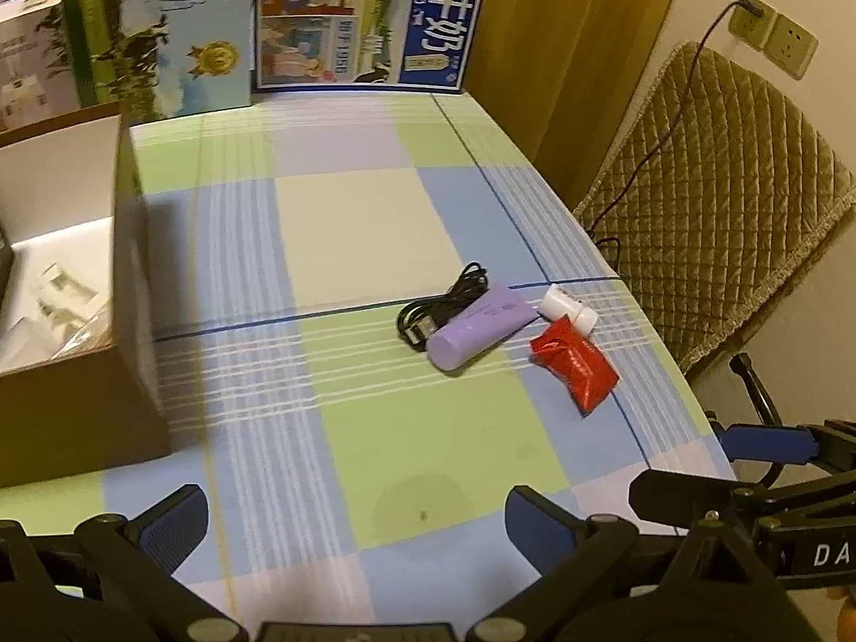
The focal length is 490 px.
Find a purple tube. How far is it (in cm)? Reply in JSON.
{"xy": [499, 311], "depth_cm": 35.8}
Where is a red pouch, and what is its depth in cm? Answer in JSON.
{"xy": [583, 368], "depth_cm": 32.9}
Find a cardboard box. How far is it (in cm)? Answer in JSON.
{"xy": [83, 412], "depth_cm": 21.9}
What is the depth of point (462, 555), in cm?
27.3
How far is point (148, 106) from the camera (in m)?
0.474
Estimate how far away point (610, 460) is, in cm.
31.8
